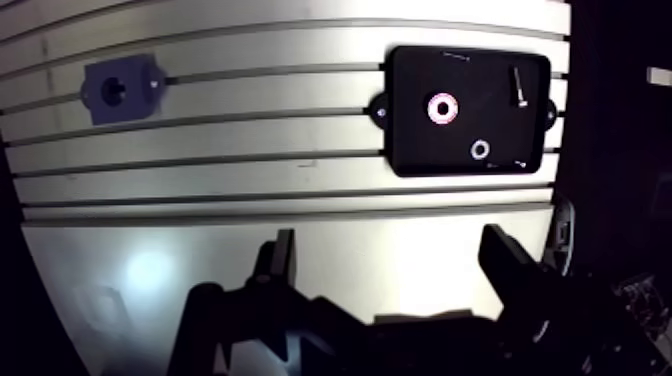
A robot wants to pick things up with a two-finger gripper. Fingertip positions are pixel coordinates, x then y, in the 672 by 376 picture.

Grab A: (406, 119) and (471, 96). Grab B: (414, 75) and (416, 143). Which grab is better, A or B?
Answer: A

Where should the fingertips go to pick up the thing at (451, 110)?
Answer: [[425, 128], [452, 85]]

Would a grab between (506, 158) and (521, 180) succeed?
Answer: Yes

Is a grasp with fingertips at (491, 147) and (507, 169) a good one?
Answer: No

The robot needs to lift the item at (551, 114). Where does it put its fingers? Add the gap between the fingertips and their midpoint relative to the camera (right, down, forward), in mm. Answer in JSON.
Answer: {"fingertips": [[468, 187], [473, 149]], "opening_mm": 50, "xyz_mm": [184, -28, 446]}

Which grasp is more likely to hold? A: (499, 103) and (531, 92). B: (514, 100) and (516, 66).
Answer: A

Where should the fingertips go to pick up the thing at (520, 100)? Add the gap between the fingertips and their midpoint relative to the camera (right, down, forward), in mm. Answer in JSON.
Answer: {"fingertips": [[505, 87], [526, 85]], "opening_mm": 31, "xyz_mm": [233, -127, 404]}

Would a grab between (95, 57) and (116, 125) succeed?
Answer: Yes

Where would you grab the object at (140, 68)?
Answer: [[123, 50], [133, 123]]

